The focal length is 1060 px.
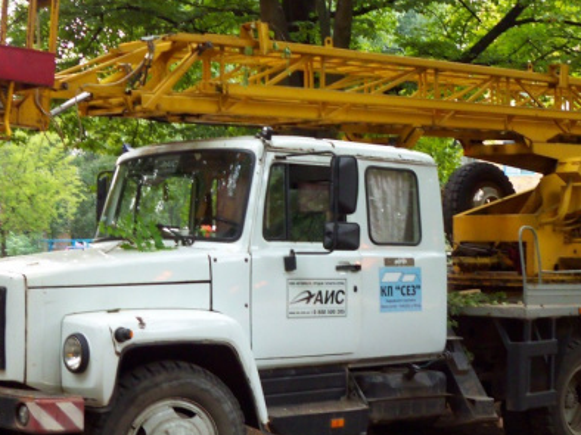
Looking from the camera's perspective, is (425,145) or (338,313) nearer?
(338,313)

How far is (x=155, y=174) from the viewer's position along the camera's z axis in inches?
305

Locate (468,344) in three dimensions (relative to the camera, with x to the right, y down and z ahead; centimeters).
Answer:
(149, 107, 887)

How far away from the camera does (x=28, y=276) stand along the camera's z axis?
644 centimetres

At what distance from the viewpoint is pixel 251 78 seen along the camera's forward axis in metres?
8.21

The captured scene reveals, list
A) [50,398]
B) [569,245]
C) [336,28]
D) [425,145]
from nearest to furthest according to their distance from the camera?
[50,398] < [569,245] < [336,28] < [425,145]

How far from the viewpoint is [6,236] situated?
48.3m

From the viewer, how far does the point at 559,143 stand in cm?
992

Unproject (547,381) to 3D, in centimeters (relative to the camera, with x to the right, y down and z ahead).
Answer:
(216, 137, 883)

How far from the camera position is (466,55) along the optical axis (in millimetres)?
14912

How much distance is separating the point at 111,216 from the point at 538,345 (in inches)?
142

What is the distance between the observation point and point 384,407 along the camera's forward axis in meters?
7.72

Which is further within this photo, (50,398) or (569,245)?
(569,245)

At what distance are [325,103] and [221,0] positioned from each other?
311 inches

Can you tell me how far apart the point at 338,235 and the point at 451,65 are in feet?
8.51

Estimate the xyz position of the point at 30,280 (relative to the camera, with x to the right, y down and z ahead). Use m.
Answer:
(-1.56, 0.38, 6.42)

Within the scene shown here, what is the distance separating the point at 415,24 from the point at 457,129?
10.9 meters

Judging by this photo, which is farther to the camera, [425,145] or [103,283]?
[425,145]

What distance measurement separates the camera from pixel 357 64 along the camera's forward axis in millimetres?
8674

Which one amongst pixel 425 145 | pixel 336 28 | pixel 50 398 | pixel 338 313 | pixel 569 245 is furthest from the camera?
pixel 425 145

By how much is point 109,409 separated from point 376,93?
3.74 m

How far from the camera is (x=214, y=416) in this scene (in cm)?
661

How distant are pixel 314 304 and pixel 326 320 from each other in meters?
0.16
